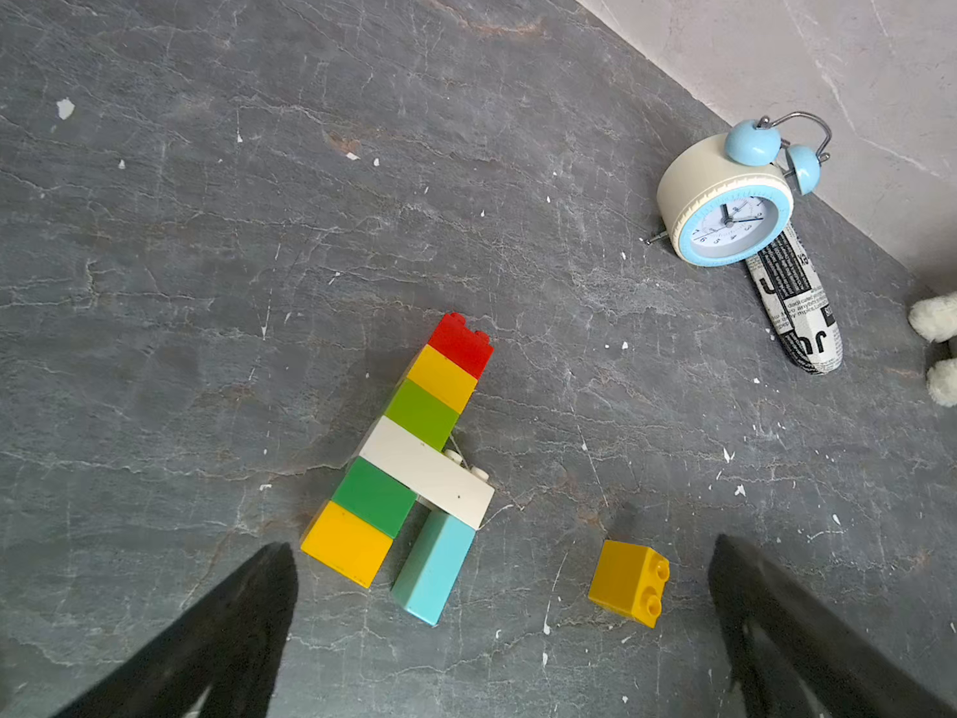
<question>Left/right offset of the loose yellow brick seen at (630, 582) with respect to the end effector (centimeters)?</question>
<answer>6.6cm right</answer>
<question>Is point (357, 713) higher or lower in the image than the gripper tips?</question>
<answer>Lower</answer>
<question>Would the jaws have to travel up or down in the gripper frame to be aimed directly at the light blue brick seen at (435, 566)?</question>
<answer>Down</answer>
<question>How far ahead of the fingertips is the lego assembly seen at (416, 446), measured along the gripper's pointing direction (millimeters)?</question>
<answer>93mm</answer>
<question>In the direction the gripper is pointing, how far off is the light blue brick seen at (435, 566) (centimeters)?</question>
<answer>6.2cm</answer>
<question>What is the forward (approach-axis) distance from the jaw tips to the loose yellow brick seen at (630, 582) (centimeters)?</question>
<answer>8.2cm</answer>
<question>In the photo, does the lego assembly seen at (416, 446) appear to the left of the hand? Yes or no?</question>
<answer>Yes</answer>
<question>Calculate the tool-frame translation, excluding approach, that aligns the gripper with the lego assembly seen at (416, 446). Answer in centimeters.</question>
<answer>4.1cm left, 4.9cm down</answer>
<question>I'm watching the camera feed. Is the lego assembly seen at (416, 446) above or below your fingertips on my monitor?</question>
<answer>Above</answer>
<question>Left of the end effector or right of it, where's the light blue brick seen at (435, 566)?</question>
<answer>Left</answer>
